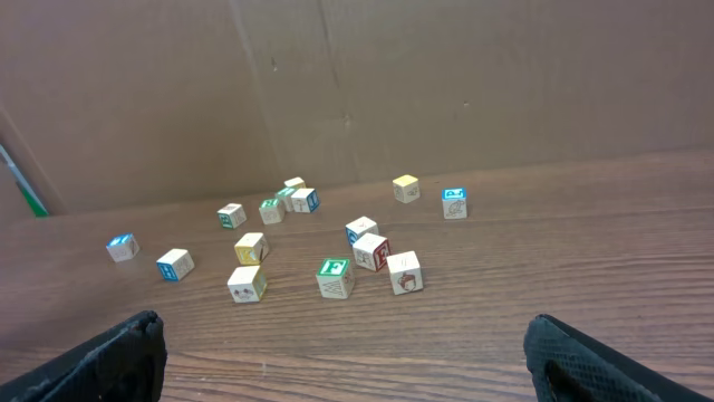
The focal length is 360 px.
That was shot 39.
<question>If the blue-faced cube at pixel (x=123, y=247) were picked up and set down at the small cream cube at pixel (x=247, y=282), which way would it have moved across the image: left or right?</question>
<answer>right</answer>
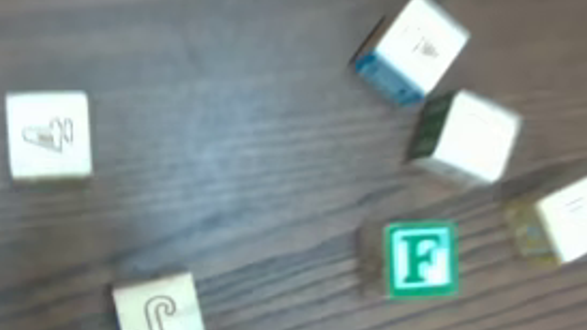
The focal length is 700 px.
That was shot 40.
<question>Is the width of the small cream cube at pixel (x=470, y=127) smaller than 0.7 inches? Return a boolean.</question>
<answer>false</answer>
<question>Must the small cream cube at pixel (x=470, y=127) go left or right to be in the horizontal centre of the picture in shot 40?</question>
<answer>left</answer>
